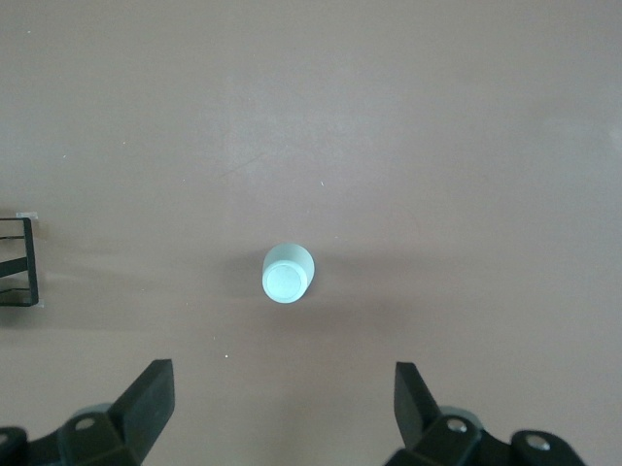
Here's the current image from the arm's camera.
Q1. Give the depth of point x=444, y=437 relative to the camera.
A. 0.035 meters
B. 0.071 meters
C. 0.100 meters
D. 0.050 meters
A1. C

Q2. How far off is point x=316, y=385 from whoever took this picture?
A. 0.582 meters
B. 1.113 meters
C. 2.127 meters
A2. A

Q3. From where this photo was taken, how far away is point x=548, y=238?
A. 1.028 meters
B. 0.550 meters
A3. B

Q4. How far away from the viewer does point x=534, y=184 sit?
A. 2.258 meters
B. 1.104 meters
C. 0.539 meters
A4. C

Q5. What's the distance from my viewpoint to point x=54, y=27?
A. 0.511 meters
B. 0.277 meters
A5. A

Q6. Let me check the distance from point x=548, y=238 to point x=316, y=385.
A. 0.413 meters
B. 0.104 meters
C. 0.823 meters
D. 0.208 meters
A6. A

Q7. What distance separates point x=534, y=184 from point x=118, y=143?
A. 0.600 meters
B. 1.140 meters
A7. A

